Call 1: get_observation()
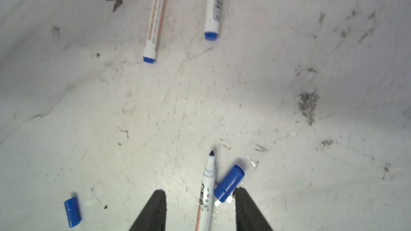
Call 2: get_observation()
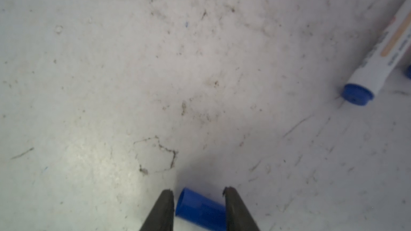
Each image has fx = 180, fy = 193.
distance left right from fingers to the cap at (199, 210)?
right 0.2 cm
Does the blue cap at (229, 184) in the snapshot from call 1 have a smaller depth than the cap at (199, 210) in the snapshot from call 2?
no
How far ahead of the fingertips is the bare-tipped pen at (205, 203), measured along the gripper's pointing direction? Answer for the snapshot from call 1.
5.2 cm
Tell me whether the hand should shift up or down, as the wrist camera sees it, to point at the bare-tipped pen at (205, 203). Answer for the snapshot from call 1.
down
